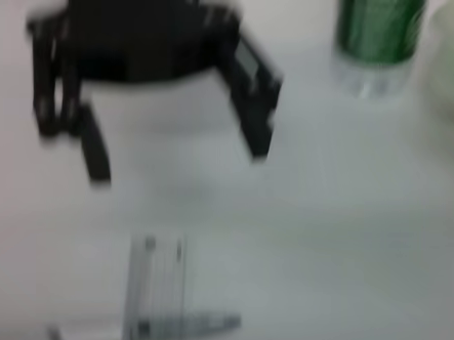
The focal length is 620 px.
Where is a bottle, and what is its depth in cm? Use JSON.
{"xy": [376, 33], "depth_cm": 40.1}
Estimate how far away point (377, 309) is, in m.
0.338
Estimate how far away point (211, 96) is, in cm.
43.3
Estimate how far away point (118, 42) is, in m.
0.278
